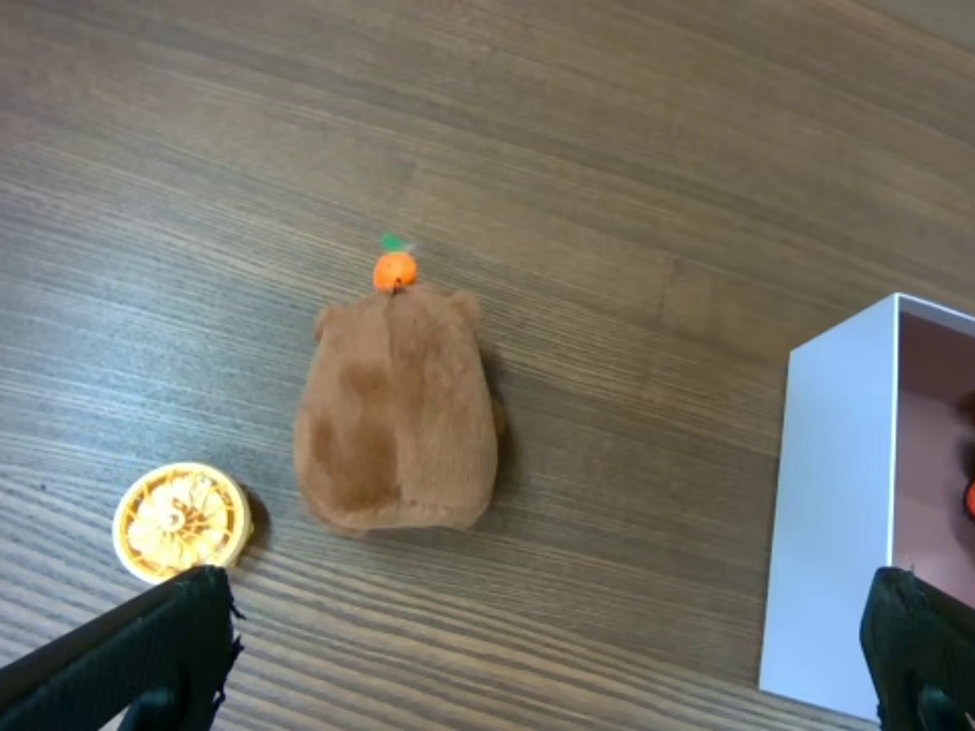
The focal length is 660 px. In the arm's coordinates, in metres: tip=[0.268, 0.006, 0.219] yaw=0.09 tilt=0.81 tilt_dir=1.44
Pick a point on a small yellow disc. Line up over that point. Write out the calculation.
Small yellow disc: at (181, 520)
Spot straight below the gripper: (436, 595)
Offset right in the picture ≈ -0.109 m
Offset up in the picture ≈ 0.029 m
Picture right, in the arm's axes = (cos(yaw), sin(yaw)) = (cos(0.09), sin(0.09)) = (0.996, 0.090)
Picture up, in the arm's axes = (-sin(yaw), cos(yaw)) = (-0.090, 0.996)
Move = offset right × picture right + offset up × picture up = -0.109 × (0.996, 0.090) + 0.029 × (-0.090, 0.996) = (-0.111, 0.019) m
Target = tip + move = (0.268, 0.006) + (-0.111, 0.019) = (0.157, 0.025) m
Distance to move = √((-0.111)² + 0.019²) = 0.113 m
Lined up to begin with (within 0.02 m)? 0.113 ≥ 0.02, so no
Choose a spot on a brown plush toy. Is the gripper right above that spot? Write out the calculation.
Brown plush toy: at (395, 427)
Spot straight below the gripper: (436, 595)
Offset right in the picture ≈ -0.025 m
Offset up in the picture ≈ 0.061 m
Picture right, in the arm's axes = (cos(yaw), sin(yaw)) = (cos(0.09), sin(0.09)) = (0.996, 0.090)
Picture up, in the arm's axes = (-sin(yaw), cos(yaw)) = (-0.090, 0.996)
Move = offset right × picture right + offset up × picture up = -0.025 × (0.996, 0.090) + 0.061 × (-0.090, 0.996) = (-0.030, 0.059) m
Target = tip + move = (0.268, 0.006) + (-0.030, 0.059) = (0.238, 0.065) m
Distance to move = √((-0.030)² + 0.059²) = 0.066 m
Lined up (within 0.02 m)? 0.066 ≥ 0.02, so no
